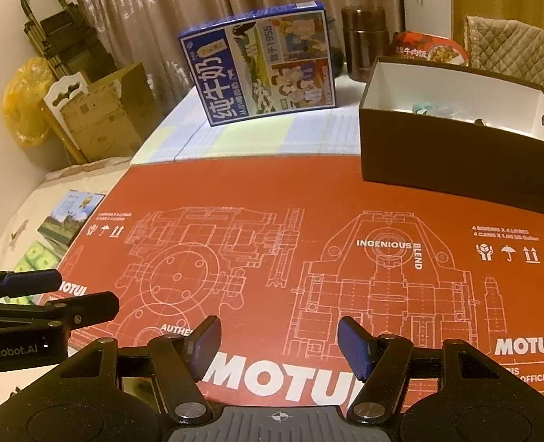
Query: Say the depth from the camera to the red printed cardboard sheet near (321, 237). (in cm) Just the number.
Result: 37.8
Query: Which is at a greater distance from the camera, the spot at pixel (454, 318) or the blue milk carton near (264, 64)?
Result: blue milk carton near (264, 64)
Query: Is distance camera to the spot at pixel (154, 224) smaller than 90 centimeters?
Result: yes
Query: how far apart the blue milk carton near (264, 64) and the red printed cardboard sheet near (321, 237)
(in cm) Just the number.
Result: 37.0
